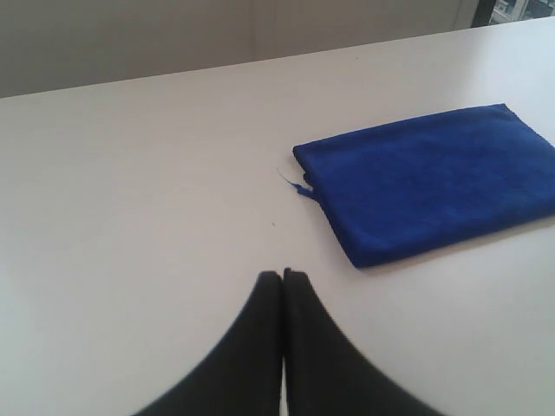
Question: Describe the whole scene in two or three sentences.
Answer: A folded dark blue cloth lies on the right side of a smooth, pale tabletop, with a loose bit of thread or strip sticking out at its left edge. The dark tips of a gripper reach in from the bottom of the view. The rest of the tabletop is mostly bare, with a greyish surface behind it and a small cluttered patch in the top right corner.

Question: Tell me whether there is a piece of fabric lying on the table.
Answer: Yes, there is.

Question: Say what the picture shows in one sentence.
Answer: A dark gripper points toward a pale table with a folded navy blue cloth on it.

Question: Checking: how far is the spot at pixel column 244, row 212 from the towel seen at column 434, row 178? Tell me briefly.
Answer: approx 214 millimetres

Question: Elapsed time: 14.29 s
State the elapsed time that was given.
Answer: 14.29 s

